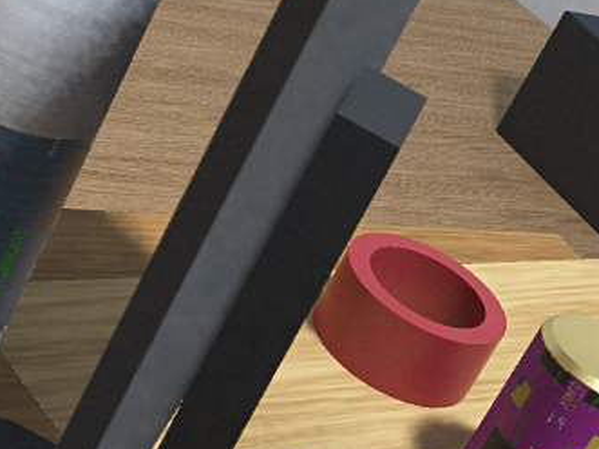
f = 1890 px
Quick sanity check: the bottle at [2, 100] more than 1000 mm out from the camera?
1) No
2) Yes
1
distance the can at [558, 433] and the bottle at [2, 100]
1) 350 mm
2) 198 mm
1
How far is the surface at [257, 154] from where the picture was taken?
1) 262 mm
2) 391 mm
2
Based on this photo, what's the distance between the surface at [257, 154] and the surface at [509, 353]?
1) 813 mm
2) 1241 mm
1
How far are the surface at [335, 276] and the surface at [476, 446] from each other?
1) 752 mm
2) 251 mm
3) 145 mm
4) 435 mm
3
